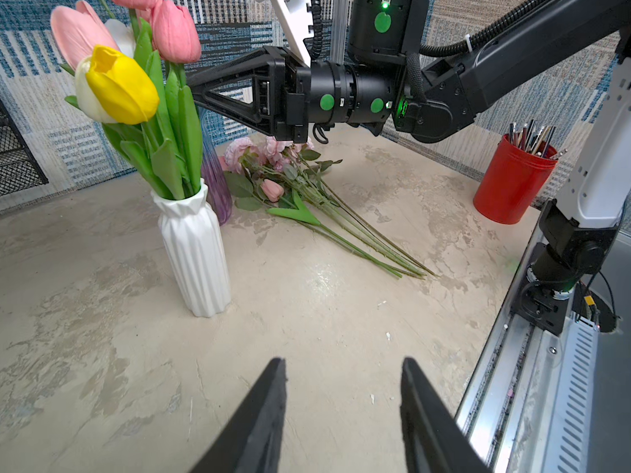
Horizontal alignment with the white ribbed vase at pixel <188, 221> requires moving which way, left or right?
Left.
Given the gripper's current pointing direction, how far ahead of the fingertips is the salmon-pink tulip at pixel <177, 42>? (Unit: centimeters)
20.3 cm.
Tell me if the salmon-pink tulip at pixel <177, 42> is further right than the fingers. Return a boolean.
False
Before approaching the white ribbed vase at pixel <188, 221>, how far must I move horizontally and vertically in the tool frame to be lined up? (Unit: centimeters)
Left by 16.5 cm; down by 5.5 cm.
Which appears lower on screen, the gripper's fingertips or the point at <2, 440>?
The point at <2, 440>.
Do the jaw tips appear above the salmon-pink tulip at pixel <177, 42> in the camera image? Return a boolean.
False.
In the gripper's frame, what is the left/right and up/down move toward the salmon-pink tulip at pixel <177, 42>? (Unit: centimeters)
Left by 13.7 cm; up by 9.9 cm.
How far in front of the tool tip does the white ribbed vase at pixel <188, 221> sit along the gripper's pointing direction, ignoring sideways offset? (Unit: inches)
7.8 in.
